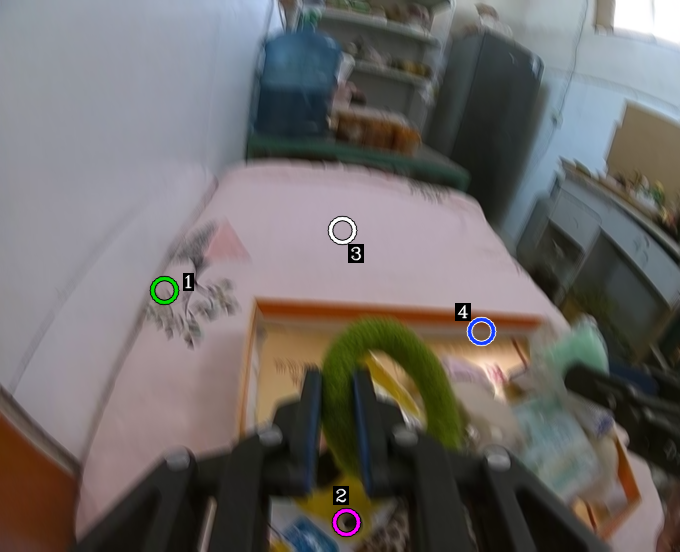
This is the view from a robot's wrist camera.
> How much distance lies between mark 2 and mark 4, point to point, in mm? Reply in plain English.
That's roughly 220 mm.
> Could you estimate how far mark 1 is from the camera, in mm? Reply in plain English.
It's 258 mm away.
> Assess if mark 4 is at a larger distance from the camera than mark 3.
No.
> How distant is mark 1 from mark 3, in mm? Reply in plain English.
Somewhere around 241 mm.
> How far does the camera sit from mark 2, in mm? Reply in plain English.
98 mm or so.
